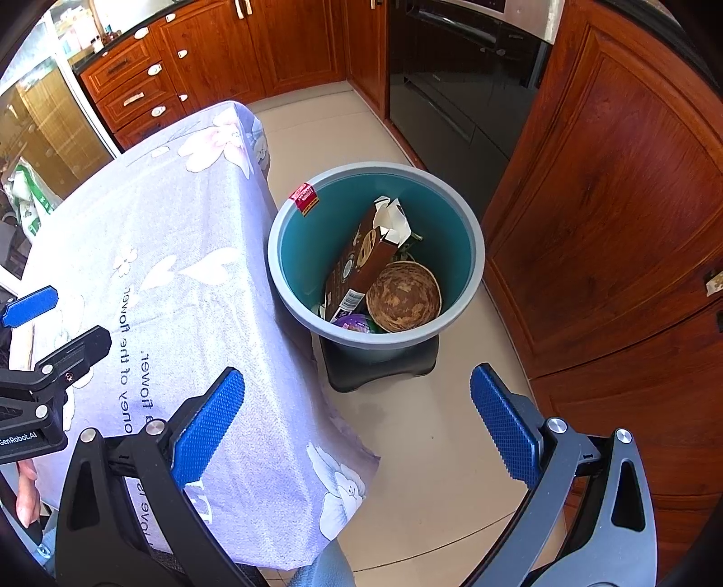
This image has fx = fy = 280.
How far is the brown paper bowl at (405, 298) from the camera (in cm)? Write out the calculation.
Real size: about 10.3 cm
Edges: (366, 304), (439, 286)
Size in the image = sqrt((439 - 366)^2 + (304 - 286)^2) = 75 px
Depth = focal length * real size / size in the image = 280 * 10.3 / 75 = 38.5 cm
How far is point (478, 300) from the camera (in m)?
0.712
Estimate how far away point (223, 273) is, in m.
0.217
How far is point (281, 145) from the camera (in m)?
1.013
